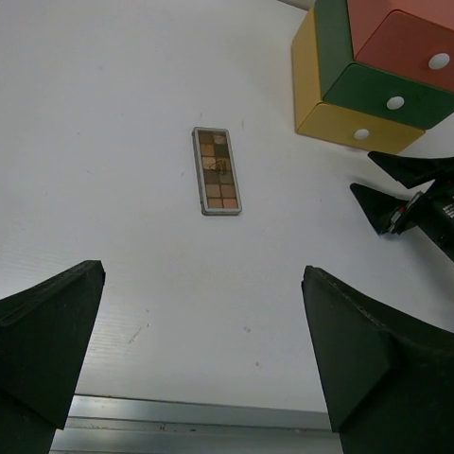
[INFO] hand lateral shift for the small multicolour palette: right: 0.3 inches
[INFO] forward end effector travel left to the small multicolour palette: 10.7 inches
